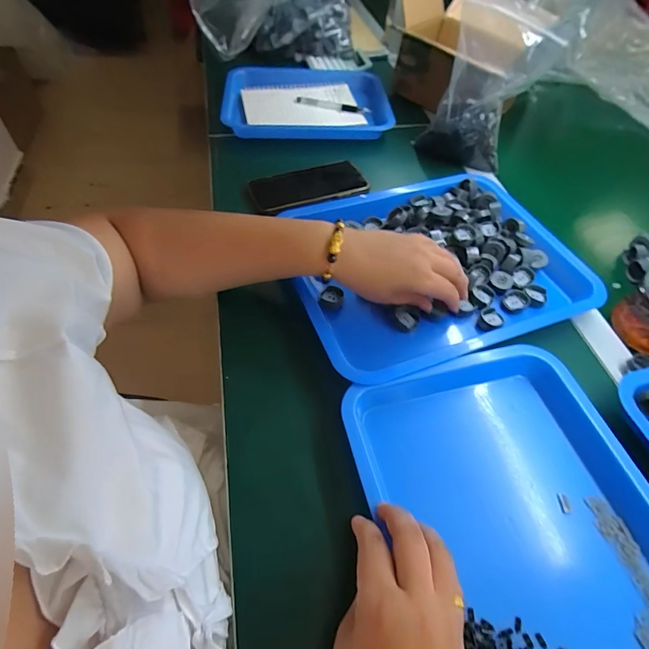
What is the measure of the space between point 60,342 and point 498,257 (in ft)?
1.470

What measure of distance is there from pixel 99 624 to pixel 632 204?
146.1cm

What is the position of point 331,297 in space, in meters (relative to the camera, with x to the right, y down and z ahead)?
(0.008, -0.029, 0.444)

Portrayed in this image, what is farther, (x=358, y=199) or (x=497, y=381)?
(x=358, y=199)

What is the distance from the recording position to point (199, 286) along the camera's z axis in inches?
16.08

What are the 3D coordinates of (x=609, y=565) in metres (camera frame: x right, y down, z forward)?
(0.226, 0.192, 0.305)

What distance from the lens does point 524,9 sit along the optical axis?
0.475m

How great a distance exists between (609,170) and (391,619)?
129.5 centimetres

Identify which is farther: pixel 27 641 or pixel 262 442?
pixel 262 442

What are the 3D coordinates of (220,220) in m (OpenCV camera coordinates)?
(-0.103, -0.103, 0.395)

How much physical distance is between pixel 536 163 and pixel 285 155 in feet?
2.806

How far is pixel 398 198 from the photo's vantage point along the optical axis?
53.4cm

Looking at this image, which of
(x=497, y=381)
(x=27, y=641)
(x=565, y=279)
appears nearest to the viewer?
(x=27, y=641)

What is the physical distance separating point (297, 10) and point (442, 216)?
0.494 metres

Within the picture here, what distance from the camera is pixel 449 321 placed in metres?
0.437

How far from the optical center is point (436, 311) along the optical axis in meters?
0.436

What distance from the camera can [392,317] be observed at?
1.431 ft

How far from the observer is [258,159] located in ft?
2.192

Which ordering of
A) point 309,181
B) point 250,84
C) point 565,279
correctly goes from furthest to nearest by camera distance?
point 250,84 → point 309,181 → point 565,279

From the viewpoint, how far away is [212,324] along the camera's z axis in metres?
0.470

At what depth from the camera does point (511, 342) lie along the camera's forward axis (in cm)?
39.5

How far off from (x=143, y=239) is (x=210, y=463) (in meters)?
0.229

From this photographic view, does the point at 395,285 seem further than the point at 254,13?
No
